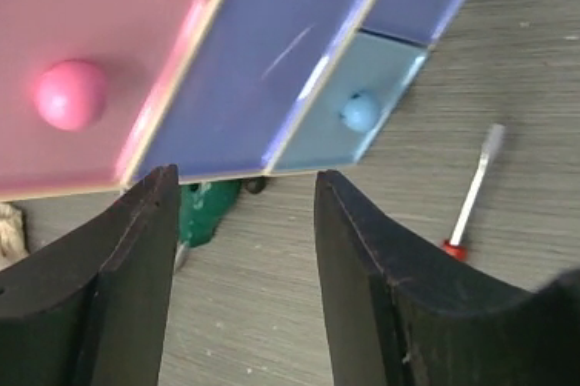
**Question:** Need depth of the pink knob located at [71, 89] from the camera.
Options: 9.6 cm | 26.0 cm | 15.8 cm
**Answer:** 15.8 cm

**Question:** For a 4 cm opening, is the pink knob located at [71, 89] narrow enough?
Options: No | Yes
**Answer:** Yes

